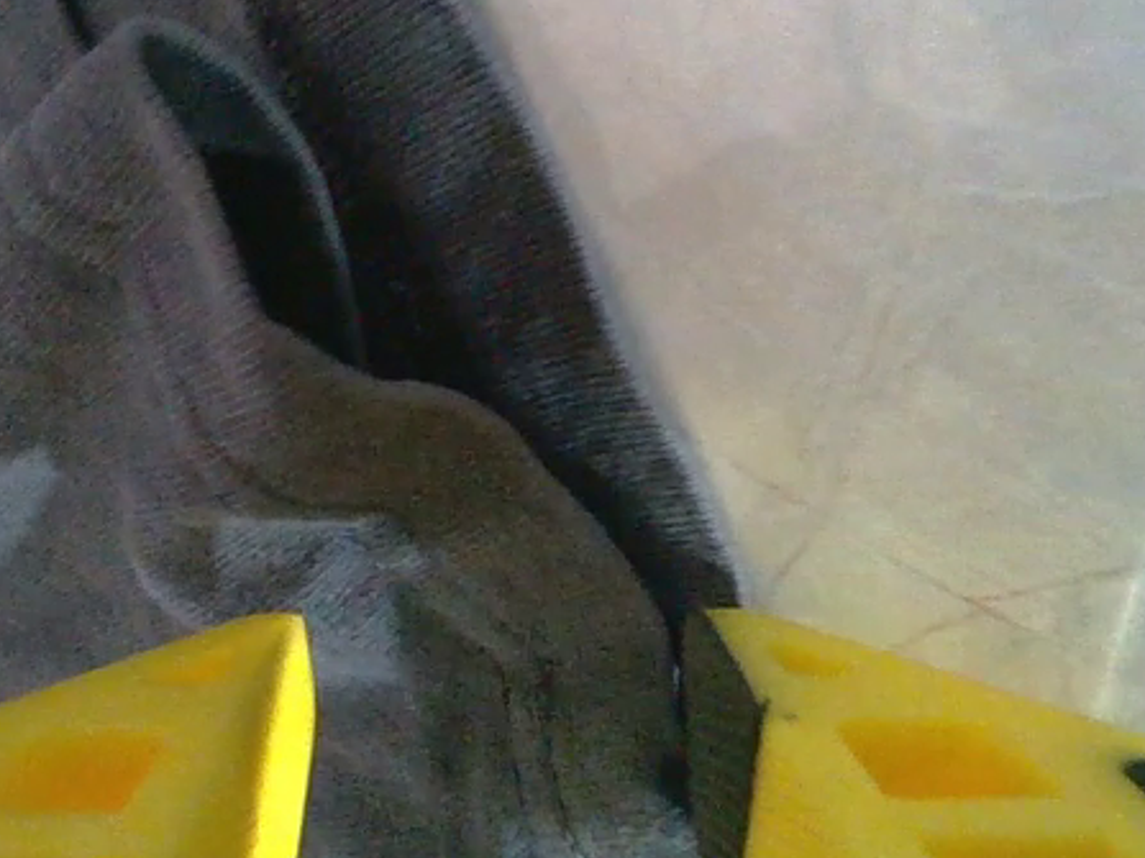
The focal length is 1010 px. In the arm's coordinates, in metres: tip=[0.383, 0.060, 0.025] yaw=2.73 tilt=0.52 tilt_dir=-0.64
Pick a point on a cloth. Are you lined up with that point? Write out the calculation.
Cloth: at (137, 288)
Where the gripper would land: (517, 638)
Error right in the picture: about -0.041 m
Error up in the picture: about 0.030 m
Picture right, in the arm's axes = (cos(yaw), sin(yaw)) = (cos(2.73), sin(2.73)) = (-0.916, 0.400)
Picture up, in the arm's axes = (-sin(yaw), cos(yaw)) = (-0.400, -0.916)
Move = error right * picture right + error up * picture up = -0.041 * (-0.916, 0.400) + 0.030 * (-0.400, -0.916) = (0.026, -0.044) m
Goal = tip + move = (0.383, 0.060) + (0.026, -0.044) = (0.409, 0.016) m
Length of the move = sqrt(0.026^2 + (-0.044)^2) = 0.051 m
Lined up (within 0.02 m)? 0.051 >= 0.02, so no
